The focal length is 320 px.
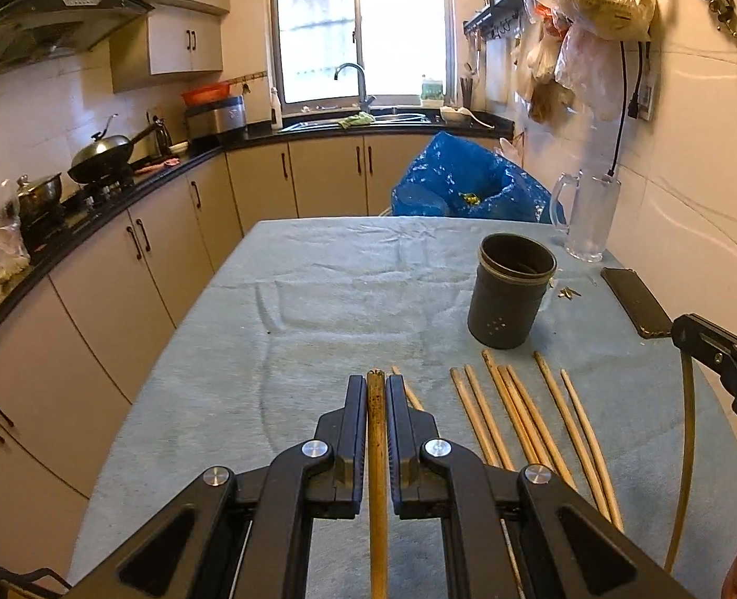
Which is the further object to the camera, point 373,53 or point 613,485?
point 373,53

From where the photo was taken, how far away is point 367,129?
4.383ft

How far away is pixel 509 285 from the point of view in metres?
0.278

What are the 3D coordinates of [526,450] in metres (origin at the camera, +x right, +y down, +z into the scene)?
(0.132, 0.126, 0.225)

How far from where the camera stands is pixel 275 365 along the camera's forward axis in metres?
0.320

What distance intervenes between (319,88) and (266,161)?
78.7 cm

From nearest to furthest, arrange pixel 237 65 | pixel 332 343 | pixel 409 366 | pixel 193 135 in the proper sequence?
pixel 409 366 → pixel 332 343 → pixel 193 135 → pixel 237 65

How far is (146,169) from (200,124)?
39.0 centimetres

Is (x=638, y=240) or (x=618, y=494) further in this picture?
(x=638, y=240)

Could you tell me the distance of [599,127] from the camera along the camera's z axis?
597 mm

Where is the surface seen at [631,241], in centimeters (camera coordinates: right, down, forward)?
(59.9, -13.5, 54.4)

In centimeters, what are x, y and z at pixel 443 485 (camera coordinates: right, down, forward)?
(1.7, 4.3, 6.4)

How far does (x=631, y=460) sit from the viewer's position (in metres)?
0.194

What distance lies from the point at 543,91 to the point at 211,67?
1.851 m

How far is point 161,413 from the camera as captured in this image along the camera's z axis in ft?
0.865

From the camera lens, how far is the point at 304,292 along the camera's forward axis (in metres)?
0.423

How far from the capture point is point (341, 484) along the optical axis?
2.61 inches

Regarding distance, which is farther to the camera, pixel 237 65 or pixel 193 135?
pixel 237 65

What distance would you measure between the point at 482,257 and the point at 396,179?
4.225 ft

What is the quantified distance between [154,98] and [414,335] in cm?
202.5

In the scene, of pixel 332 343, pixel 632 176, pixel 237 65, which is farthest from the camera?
pixel 237 65

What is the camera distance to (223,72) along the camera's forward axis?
157.1 centimetres

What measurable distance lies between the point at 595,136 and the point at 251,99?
1.937 m
